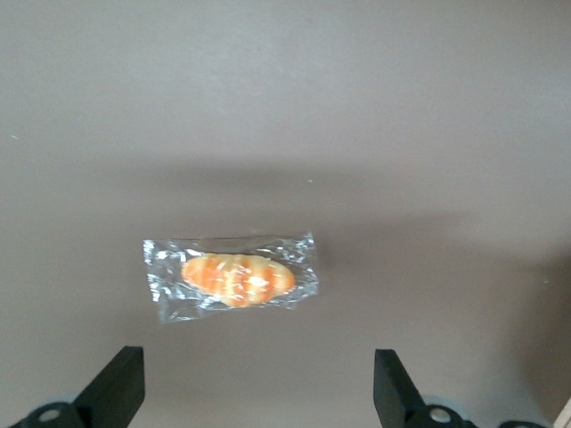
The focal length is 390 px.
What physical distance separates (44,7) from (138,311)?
0.356m

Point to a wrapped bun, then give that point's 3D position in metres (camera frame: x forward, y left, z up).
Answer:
[236, 280], at (0.453, 0.056, -0.076)

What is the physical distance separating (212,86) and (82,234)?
234 mm

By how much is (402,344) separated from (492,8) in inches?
16.89

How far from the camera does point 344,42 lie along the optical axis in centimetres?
43.2

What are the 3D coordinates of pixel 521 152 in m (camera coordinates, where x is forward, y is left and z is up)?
(0.480, -0.292, 0.076)

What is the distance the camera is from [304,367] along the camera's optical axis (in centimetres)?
53.4

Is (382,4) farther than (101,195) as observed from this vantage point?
No

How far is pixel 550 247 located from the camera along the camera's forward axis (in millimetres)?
517

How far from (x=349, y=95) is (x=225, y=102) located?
0.462 ft

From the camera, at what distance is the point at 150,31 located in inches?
16.31

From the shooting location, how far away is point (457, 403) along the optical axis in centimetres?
57.1

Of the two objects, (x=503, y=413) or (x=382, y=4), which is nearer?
(x=382, y=4)

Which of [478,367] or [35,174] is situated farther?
[478,367]

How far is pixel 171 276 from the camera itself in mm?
474

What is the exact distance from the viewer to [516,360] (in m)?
0.559

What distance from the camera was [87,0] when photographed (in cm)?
40.2

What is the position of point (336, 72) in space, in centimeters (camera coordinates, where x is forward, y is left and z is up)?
(44.0, -5.7, 16.0)
